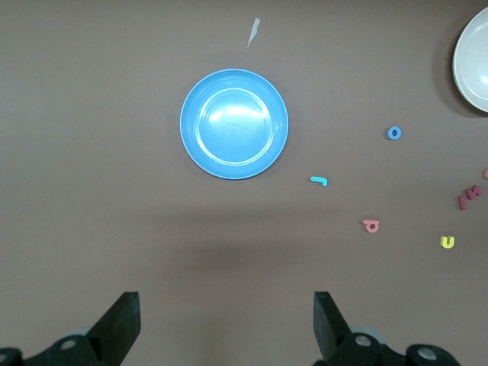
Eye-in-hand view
How far off is the blue plate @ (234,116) from whoever took this picture? Give it in inches.
=> 21.8 in
Tell me the up/down offset of the blue plate relative to the end effector's line of sight in the wrist image. Give it in inches.
=> up 6.2 in
